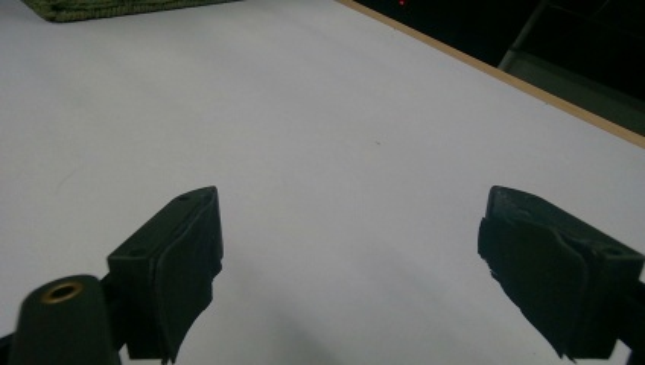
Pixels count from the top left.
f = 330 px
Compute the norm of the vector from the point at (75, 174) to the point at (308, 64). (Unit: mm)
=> I'd say 207 mm.
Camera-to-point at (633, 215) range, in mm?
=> Approximately 244 mm.
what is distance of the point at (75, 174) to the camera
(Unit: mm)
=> Approximately 165 mm.
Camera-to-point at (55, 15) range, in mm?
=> Maybe 260 mm.
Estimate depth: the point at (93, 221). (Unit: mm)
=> The camera is 150 mm from the point at (93, 221).
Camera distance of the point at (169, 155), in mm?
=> Around 188 mm.
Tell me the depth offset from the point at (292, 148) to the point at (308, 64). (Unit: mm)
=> 88 mm behind.
